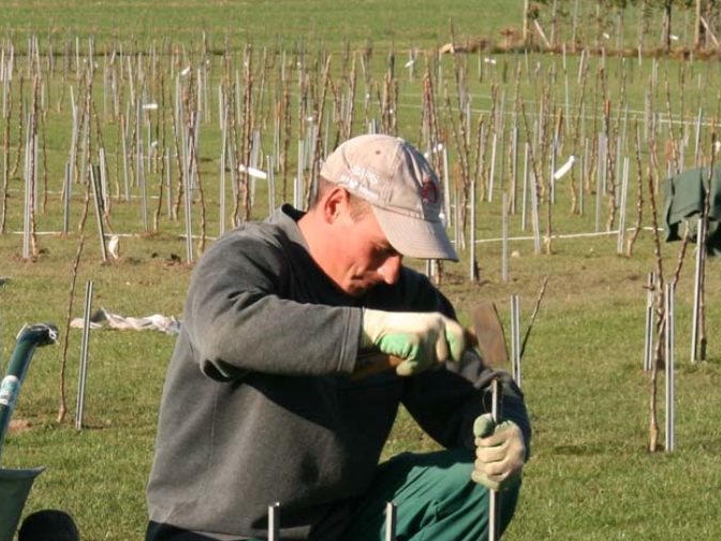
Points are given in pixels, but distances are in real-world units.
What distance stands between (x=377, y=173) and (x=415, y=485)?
47.6 inches

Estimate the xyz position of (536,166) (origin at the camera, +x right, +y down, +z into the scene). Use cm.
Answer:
(153, -90, 4057)

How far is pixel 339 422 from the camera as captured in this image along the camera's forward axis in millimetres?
11488

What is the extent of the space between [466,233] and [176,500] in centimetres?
2847

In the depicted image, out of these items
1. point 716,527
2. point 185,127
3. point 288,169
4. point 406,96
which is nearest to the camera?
point 716,527

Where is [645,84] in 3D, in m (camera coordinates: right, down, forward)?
(4.76, -3.11, 78.03)

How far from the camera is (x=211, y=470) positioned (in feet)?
37.8

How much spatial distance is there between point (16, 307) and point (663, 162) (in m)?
16.9

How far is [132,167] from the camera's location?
53.3m

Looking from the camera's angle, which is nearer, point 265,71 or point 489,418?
point 489,418

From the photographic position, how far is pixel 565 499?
19.1m

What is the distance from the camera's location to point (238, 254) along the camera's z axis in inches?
432

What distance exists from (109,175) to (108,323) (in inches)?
886

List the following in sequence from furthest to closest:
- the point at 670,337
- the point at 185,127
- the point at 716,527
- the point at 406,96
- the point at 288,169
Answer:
1. the point at 406,96
2. the point at 288,169
3. the point at 185,127
4. the point at 670,337
5. the point at 716,527

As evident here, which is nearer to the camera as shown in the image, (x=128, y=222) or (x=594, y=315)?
(x=594, y=315)

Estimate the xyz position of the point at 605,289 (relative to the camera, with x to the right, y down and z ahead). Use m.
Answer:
(1.91, 0.15, 36.34)

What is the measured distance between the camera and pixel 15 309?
3305 cm

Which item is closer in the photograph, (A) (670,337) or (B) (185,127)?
(A) (670,337)

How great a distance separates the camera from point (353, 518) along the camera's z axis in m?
12.0

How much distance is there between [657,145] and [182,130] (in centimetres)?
889

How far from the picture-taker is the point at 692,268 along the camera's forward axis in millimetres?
38925

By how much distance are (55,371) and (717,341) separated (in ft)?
17.2

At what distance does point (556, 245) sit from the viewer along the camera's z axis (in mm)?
42159
